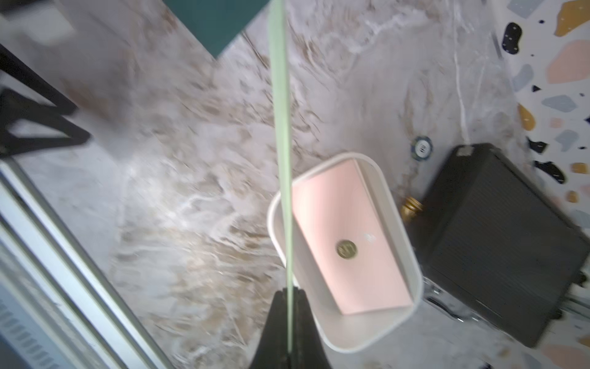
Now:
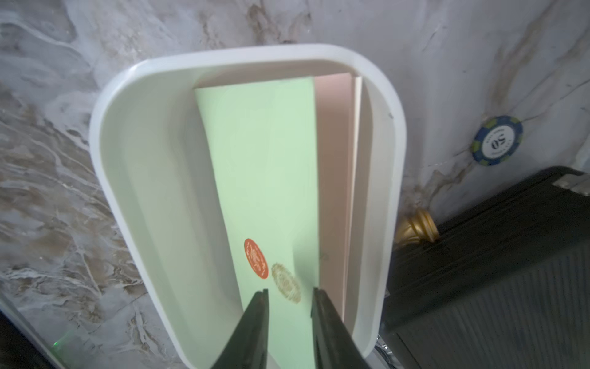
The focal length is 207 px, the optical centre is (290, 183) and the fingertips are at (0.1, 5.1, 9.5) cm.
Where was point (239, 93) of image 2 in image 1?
[313, 183]
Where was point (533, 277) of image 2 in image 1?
[471, 200]
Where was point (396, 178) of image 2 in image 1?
[385, 187]
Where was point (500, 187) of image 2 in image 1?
[438, 167]
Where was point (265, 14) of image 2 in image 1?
[299, 147]
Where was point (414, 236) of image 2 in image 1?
[411, 212]
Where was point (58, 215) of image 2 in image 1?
[217, 294]
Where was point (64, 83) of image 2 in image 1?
[218, 215]
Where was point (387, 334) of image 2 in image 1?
[425, 269]
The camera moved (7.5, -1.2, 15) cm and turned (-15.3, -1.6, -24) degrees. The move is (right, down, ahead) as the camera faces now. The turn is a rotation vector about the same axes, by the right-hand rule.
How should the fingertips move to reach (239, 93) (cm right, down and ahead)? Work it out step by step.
In image 1: (313, 183)
Lens distortion: small
Corrected for the turn = (313, 183) rotated by (15.3, 1.6, 24) degrees = (329, 139)
Parallax in x = 329 - 239 = 90 px
Pixels from centre = 329 - 290 = 39 px
Depth = (focal length · move right - pixels from centre · move ahead) / parallax = (207 · 7.5 - 39 · 15) / 90 = (1552.5 - 585) / 90 = 967.5 / 90 = 10.8 cm
Right of the camera ≈ -2.6 cm
Down from the camera ≈ -4.3 cm
Offset = (right, down, depth) - fingertips = (-2.6, -4.3, 10.8) - (0.1, 5.1, 9.5) = (-2.7, -9.4, 1.3) cm
Would closing now pinch that exact spot? no
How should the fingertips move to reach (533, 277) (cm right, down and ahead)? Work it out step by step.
In image 1: (471, 200)
Lens distortion: small
Corrected for the turn = (471, 200) rotated by (15.3, 1.6, 24) degrees = (464, 219)
Parallax in x = 464 - 533 = -69 px
Pixels from centre = 464 - 290 = 174 px
Depth = (focal length · move right - pixels from centre · move ahead) / parallax = (207 · 7.5 - 174 · 15) / (-69) = (1552.5 - 2610) / (-69) = -1057.5 / (-69) = 15.3 cm
Right of the camera ≈ 18.0 cm
Down from the camera ≈ 6.5 cm
Offset = (right, down, depth) - fingertips = (18.0, 6.5, 15.3) - (0.1, 5.1, 9.5) = (17.9, 1.4, 5.8) cm
Would closing now pinch that exact spot? no
